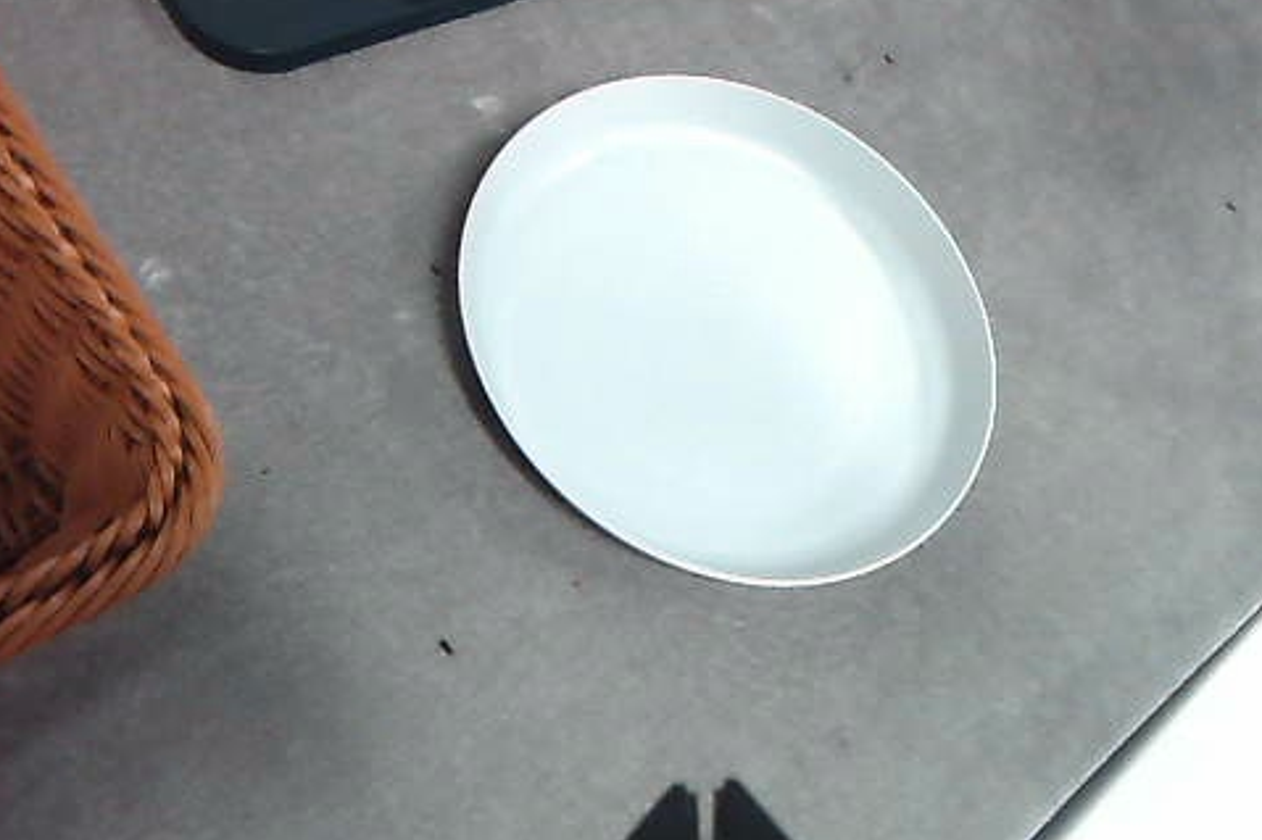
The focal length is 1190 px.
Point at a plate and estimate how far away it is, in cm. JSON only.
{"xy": [728, 322], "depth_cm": 40.7}
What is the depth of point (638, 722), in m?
0.350
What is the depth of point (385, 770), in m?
0.321
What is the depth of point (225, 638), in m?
0.318
